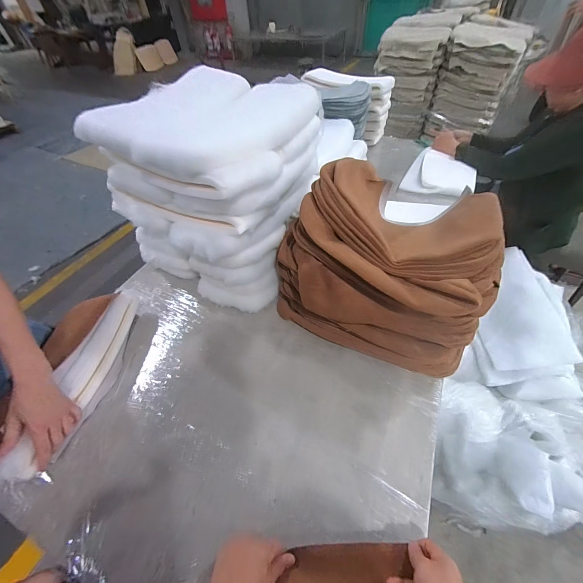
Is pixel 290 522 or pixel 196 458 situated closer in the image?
pixel 290 522

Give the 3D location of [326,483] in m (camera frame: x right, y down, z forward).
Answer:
(0.070, 0.386, 0.574)

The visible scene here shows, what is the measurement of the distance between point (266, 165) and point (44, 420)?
2.174 feet

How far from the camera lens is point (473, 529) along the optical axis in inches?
41.20

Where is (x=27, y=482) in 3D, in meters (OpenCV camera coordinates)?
(-0.506, 0.367, 0.549)

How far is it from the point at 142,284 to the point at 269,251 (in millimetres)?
466

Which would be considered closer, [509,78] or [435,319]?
[435,319]

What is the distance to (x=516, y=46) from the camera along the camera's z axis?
1742mm

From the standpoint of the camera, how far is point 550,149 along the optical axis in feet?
3.895

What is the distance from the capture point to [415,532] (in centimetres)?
52.3

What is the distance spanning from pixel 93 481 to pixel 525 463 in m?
1.184

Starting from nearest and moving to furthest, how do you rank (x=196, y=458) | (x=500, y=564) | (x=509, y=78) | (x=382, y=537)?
(x=382, y=537), (x=196, y=458), (x=500, y=564), (x=509, y=78)

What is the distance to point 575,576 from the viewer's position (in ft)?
3.175

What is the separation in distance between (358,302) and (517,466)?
0.804 meters

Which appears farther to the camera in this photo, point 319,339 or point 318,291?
point 319,339

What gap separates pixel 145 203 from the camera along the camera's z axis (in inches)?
29.85

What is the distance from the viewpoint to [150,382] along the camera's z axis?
2.427 feet

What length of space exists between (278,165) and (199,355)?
526 millimetres

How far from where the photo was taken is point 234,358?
76.8cm

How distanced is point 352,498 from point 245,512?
0.207 m

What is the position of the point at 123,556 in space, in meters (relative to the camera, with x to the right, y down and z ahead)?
(-0.299, 0.473, 0.509)

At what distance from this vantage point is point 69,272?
88.29 inches

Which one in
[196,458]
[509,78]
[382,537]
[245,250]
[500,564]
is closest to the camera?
[382,537]
